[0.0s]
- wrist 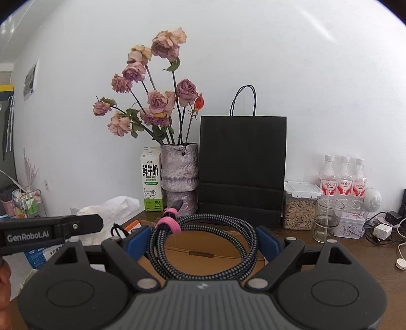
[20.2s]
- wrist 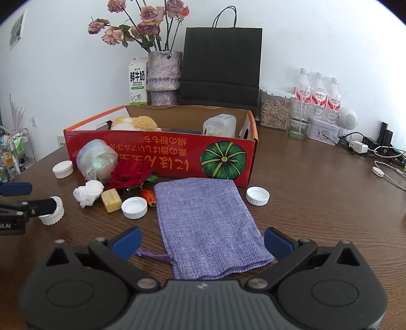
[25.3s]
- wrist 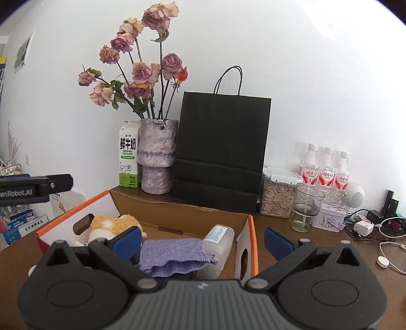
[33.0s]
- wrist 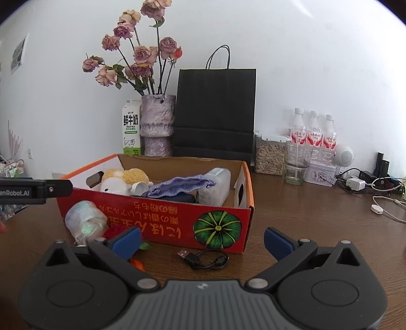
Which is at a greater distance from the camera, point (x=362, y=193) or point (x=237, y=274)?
Point (x=362, y=193), it's more distant.
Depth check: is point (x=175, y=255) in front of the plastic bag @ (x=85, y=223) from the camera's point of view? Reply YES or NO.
NO
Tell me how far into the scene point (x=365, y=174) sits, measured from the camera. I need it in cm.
Roughly 52.1 centimetres.
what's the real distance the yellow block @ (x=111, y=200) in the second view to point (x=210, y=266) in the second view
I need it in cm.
Close to 13.8 centimetres.
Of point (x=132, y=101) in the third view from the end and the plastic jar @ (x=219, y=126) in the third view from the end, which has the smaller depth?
Should be the plastic jar @ (x=219, y=126) in the third view from the end.
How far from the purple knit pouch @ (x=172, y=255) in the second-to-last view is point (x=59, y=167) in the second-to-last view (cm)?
Roughly 106.1 centimetres in a straight line.
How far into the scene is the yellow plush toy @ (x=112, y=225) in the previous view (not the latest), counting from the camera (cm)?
30.4 centimetres from the camera.
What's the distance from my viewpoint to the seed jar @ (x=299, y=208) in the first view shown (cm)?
49.1 centimetres from the camera.
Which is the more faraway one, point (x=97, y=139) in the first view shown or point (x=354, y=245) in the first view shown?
That's point (x=97, y=139) in the first view shown.
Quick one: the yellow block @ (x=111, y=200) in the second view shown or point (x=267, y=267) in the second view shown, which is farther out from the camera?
The yellow block @ (x=111, y=200) in the second view shown sits farther back.
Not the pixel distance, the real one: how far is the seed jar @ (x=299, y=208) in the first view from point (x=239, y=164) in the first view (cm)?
roughly 21.6 centimetres
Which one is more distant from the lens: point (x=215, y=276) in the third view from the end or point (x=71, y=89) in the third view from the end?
It would be point (x=71, y=89) in the third view from the end.
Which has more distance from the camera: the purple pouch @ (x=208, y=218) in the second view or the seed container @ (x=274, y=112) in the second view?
The seed container is further.
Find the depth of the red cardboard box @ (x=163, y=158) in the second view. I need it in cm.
Roughly 25.5 centimetres from the viewpoint.
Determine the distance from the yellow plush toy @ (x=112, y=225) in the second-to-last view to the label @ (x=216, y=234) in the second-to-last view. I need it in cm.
18.5 centimetres
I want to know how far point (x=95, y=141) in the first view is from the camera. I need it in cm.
The camera is 83.7 centimetres from point (x=95, y=141) in the first view.
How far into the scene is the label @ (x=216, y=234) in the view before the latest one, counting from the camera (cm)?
Approximately 29.9 centimetres.
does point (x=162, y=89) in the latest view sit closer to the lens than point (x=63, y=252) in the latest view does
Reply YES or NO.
NO
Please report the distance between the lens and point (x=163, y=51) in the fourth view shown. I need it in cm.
About 45.6 centimetres.
